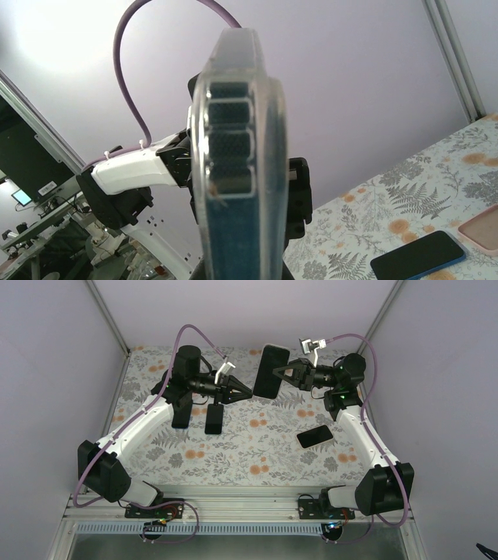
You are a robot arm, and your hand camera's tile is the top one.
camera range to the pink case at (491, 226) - 0.473 m
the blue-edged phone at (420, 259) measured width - 0.067 m
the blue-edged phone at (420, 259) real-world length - 0.153 m
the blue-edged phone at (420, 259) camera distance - 0.492 m
